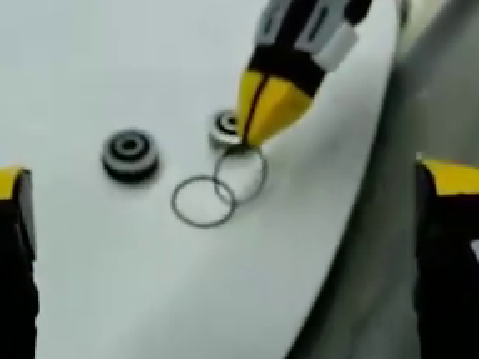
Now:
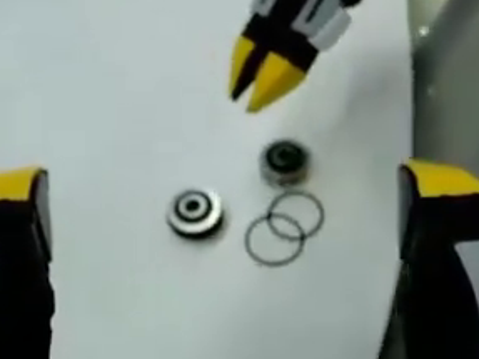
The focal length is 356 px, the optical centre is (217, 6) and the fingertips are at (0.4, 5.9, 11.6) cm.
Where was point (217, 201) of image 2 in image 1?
[155, 146]
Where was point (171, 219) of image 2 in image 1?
[105, 156]
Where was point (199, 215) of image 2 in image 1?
[133, 155]
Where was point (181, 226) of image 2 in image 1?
[113, 164]
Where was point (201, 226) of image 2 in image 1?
[133, 166]
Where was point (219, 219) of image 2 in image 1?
[153, 164]
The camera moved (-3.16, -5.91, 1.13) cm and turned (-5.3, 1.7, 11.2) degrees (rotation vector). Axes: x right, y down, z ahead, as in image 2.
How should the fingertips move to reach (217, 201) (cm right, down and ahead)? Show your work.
In image 1: (155, 146)
Lens distortion: too large to triangulate
Estimated depth ≈ 24.3 cm
Right of the camera ≈ 0.0 cm
Down from the camera ≈ 14.9 cm
Offset = (right, down, depth) - fingertips = (0.0, 14.9, 24.3) - (0.4, 5.9, 11.6) = (-0.4, 9.0, 12.7) cm
Is that point where the fingertips would close? no
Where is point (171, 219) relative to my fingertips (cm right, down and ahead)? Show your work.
In image 1: (105, 156)
Lens distortion: too large to triangulate
Estimated depth ≈ 23.1 cm
Right of the camera ≈ -3.5 cm
Down from the camera ≈ 16.0 cm
Offset = (right, down, depth) - fingertips = (-3.5, 16.0, 23.1) - (0.4, 5.9, 11.6) = (-3.9, 10.1, 11.5) cm
Is that point where the fingertips would close? no
